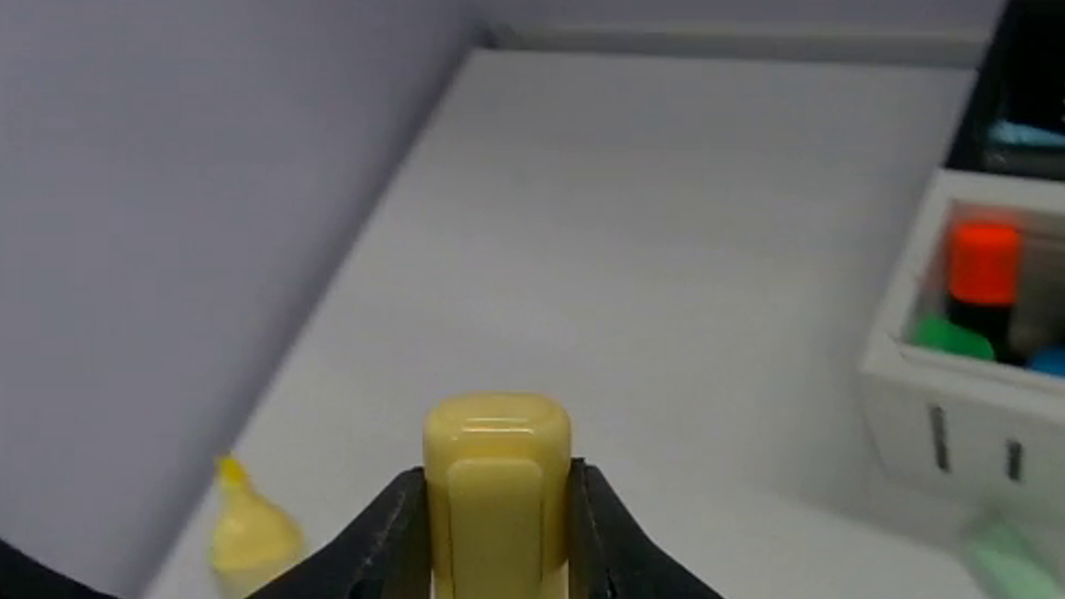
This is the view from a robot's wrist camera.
In the real world, the longest dimension of the orange highlighter located at (985, 251) is about 0.05 m.
The physical width of the orange highlighter located at (985, 251) comes out to 0.03 m.
Along the camera's viewing axis, the yellow highlighter located at (495, 447) is 0.13 m out.
The distance from the yellow highlighter located at (495, 447) to the orange highlighter located at (985, 251) is 0.33 m.
